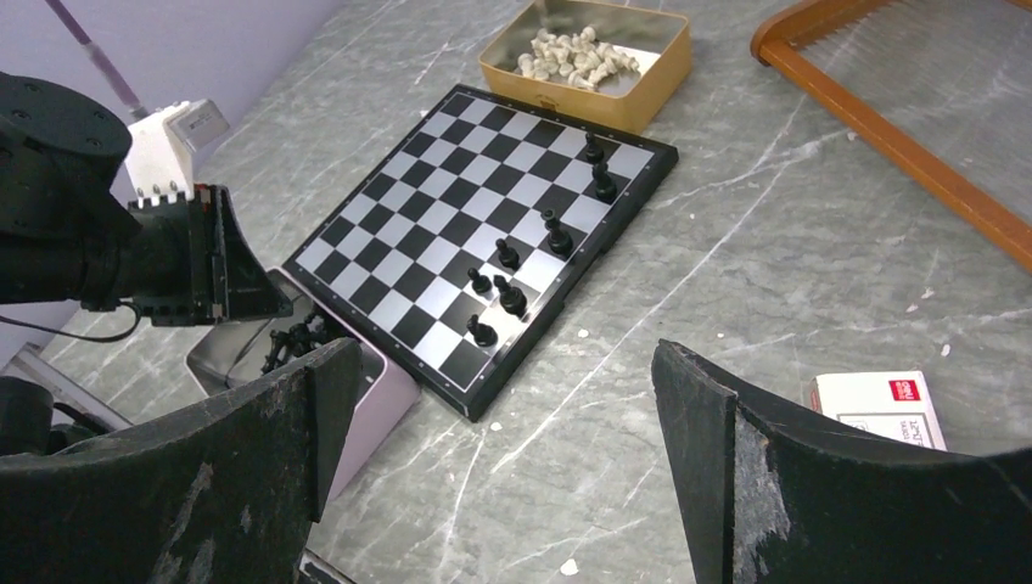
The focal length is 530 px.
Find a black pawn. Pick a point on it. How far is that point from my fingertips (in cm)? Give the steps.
Where the fingertips would meet: pixel (504, 355), depth ≈ 14.9 cm
Black pawn: pixel (514, 298), depth ≈ 40.9 cm
Forward = object depth − fingertip depth = 40.9 − 14.9 = 26.0 cm
Right of the fingertips ≈ -0.3 cm
Down from the fingertips ≈ -1.1 cm
Straight-line distance = √(forward² + right² + down²) = √(26.0² + (-0.3)² + (-1.1)²) = 26.0 cm
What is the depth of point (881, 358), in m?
0.325
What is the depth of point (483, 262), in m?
0.447
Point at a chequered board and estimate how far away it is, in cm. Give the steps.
Location: (488, 164)
Edges: (378, 345), (557, 114)
Size in pixels = √((557 − 378)² + (345 − 114)²) = 292 px
Physical size ≈ 27.6 cm
Depth = focal length × physical size / size in pixels = 530 × 27.6 / 292 = 50.1 cm
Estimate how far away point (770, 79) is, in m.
0.473
